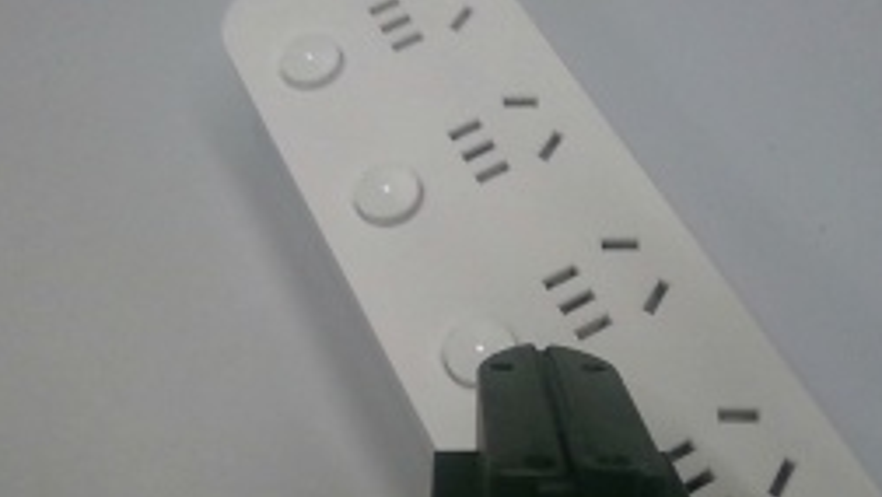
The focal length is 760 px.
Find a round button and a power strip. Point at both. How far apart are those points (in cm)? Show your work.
Round button: pixel (390, 190), depth ~ 16.0 cm
Power strip: pixel (505, 236), depth ~ 15.6 cm
Offset in the image plane ~ 2.6 cm
Depth offset = 16.0 - 15.6 = 0.4 cm
Distance = sqrt(offset in the image plane**2 + depth offset**2) = sqrt(2.6**2 + 0.4**2) = 2.6 cm
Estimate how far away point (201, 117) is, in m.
0.21
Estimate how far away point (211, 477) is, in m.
0.18
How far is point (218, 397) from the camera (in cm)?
18.3
